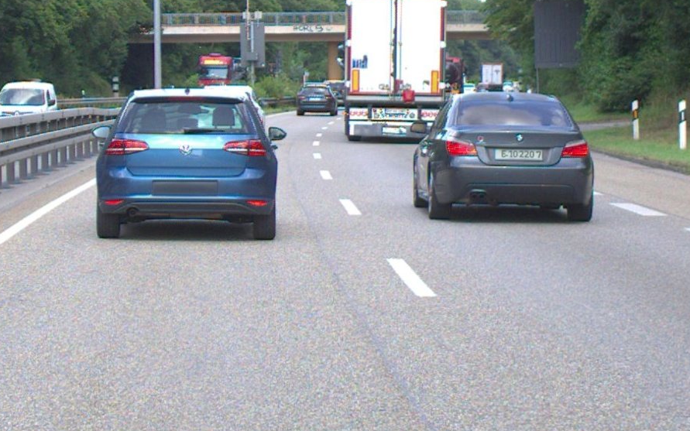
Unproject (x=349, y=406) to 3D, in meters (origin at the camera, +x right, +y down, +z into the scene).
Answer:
(0.02, 0.90, 12.60)

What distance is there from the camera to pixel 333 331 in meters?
16.4

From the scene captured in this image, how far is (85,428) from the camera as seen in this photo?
1167cm

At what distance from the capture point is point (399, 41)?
68.0 m

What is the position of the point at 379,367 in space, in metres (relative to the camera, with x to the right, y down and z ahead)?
(0.18, 0.81, 14.27)

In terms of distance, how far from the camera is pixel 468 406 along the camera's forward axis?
12.7 m

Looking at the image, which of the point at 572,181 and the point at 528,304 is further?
the point at 572,181

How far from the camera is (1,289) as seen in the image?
19.2 m

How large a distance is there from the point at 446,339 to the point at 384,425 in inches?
156

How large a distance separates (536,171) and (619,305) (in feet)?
31.2

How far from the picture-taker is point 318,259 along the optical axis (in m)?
22.8

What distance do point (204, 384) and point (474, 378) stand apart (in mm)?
1451

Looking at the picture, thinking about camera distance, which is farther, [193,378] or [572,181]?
[572,181]

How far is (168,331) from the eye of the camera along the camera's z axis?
53.0ft

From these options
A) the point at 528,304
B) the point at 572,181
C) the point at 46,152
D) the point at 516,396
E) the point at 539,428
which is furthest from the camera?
the point at 46,152

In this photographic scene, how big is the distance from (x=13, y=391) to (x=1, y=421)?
1.14 meters

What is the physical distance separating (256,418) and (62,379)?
5.69 feet

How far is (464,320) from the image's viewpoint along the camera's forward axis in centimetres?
1727

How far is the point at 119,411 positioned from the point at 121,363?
6.60ft

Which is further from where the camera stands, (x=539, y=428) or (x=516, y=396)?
(x=516, y=396)

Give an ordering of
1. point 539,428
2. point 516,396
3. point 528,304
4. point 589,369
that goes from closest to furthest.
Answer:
point 539,428
point 516,396
point 589,369
point 528,304

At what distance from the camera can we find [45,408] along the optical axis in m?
12.3

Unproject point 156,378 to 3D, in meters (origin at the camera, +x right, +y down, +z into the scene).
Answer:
(-0.97, 0.83, 13.63)
